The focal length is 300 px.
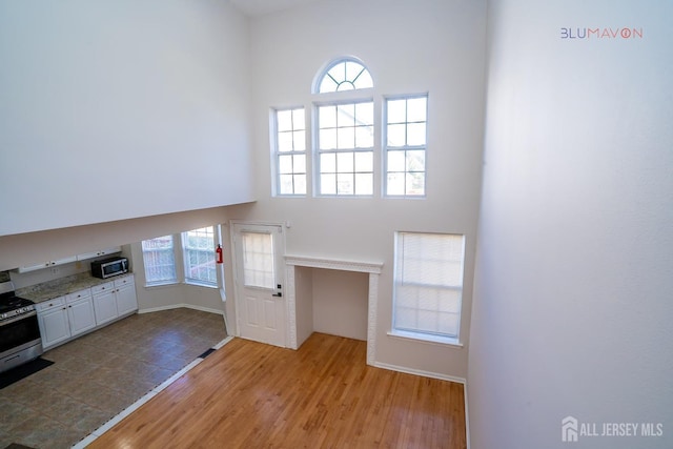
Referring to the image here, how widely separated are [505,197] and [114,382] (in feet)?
20.4

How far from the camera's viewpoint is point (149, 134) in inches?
137

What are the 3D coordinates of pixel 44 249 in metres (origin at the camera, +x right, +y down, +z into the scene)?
(-3.02, 0.26, 3.14)

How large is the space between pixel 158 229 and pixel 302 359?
313cm

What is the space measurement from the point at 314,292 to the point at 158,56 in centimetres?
441

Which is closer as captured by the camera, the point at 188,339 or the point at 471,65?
the point at 471,65

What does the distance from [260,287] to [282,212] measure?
1.53 meters

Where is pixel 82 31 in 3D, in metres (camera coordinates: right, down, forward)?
(-2.36, -1.80, 2.82)

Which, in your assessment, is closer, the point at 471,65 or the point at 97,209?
the point at 97,209

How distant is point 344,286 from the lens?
5684 millimetres

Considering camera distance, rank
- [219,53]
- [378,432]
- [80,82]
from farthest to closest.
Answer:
[219,53]
[378,432]
[80,82]

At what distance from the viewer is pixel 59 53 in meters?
2.67

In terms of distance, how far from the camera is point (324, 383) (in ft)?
15.2

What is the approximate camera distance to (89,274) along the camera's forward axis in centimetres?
707

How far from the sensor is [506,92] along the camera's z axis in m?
2.14

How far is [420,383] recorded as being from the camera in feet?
15.0

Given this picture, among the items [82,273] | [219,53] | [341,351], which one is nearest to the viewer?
[219,53]

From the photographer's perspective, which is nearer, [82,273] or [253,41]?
[253,41]

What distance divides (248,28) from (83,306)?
651 cm

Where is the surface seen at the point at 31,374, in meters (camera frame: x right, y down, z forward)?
(-5.24, 2.58, 5.20)

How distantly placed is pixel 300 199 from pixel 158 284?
5.02 meters

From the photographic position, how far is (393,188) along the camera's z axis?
15.4 feet

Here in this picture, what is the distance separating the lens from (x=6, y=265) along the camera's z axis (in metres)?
2.90
